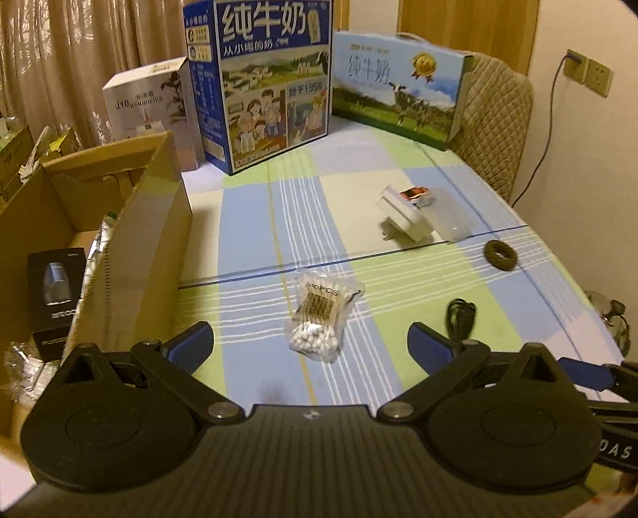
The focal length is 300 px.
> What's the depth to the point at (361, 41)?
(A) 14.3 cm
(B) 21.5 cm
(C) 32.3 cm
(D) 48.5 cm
(D) 48.5 cm
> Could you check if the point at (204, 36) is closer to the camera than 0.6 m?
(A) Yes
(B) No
(A) Yes
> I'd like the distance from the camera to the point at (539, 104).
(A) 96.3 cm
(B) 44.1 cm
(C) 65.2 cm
(C) 65.2 cm
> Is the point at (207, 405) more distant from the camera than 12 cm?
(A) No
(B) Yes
(A) No
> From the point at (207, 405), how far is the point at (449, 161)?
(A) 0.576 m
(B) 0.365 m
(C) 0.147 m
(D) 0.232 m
(A) 0.576 m
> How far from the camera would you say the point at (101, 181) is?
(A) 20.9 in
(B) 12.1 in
(B) 12.1 in
